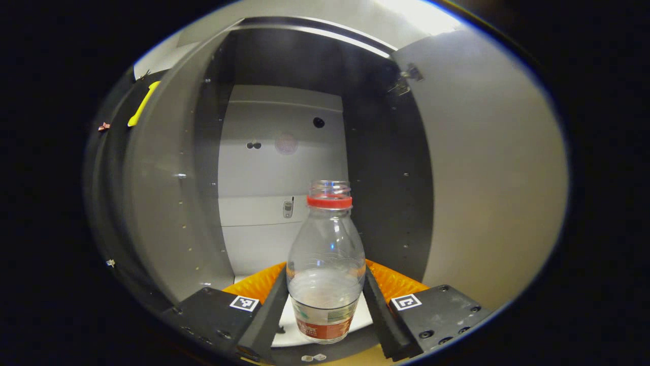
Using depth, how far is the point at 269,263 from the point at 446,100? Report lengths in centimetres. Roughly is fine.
I'd say 55 centimeters.
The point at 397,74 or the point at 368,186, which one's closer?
Should be the point at 397,74.
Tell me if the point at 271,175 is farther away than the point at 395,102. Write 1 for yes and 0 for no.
1
